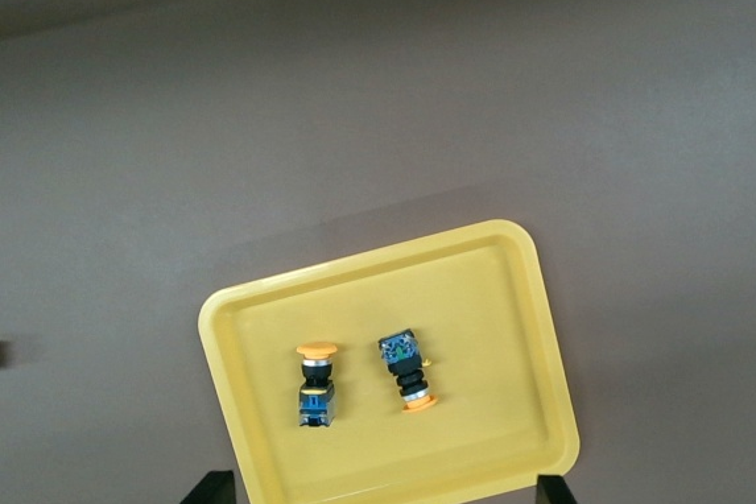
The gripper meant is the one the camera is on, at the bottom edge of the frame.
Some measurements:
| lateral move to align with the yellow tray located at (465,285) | right by 5.4 cm |
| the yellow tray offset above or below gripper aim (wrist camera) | up by 3.5 cm |
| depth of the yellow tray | 51.5 cm |
